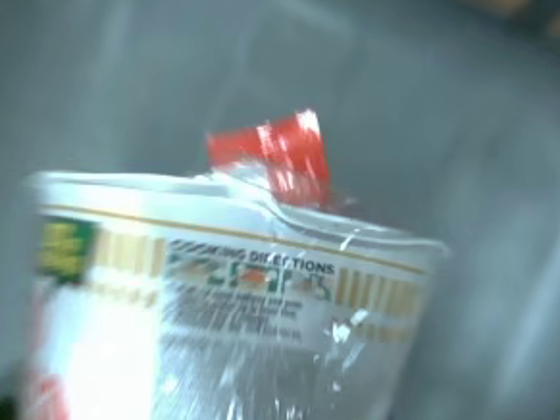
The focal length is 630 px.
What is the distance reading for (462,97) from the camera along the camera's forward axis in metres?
0.214

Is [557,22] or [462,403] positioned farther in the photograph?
[462,403]

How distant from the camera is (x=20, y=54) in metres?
0.206

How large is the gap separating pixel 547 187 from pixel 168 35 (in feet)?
0.443

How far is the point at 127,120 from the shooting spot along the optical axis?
8.36 inches

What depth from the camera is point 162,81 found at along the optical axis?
21.4cm

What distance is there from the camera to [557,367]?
8.16 inches

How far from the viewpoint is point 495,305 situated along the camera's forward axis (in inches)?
8.47

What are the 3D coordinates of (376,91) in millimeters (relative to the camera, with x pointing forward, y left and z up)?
(217, -31, 39)

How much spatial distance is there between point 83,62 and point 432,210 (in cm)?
12.7

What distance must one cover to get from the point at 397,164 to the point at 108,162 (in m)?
0.097

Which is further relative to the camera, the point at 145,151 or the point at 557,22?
the point at 145,151

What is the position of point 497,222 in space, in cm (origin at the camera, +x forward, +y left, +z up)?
(21.5, -7.0, -0.5)

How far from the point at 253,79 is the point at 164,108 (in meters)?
0.032

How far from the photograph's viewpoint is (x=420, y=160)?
8.42 inches

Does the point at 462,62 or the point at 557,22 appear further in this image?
the point at 462,62

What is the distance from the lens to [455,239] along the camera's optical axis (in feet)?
0.701

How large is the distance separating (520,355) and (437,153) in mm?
72

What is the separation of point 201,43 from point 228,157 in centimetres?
4.0

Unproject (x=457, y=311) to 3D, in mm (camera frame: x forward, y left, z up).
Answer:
(214, -58, -34)

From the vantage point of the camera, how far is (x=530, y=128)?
215 millimetres
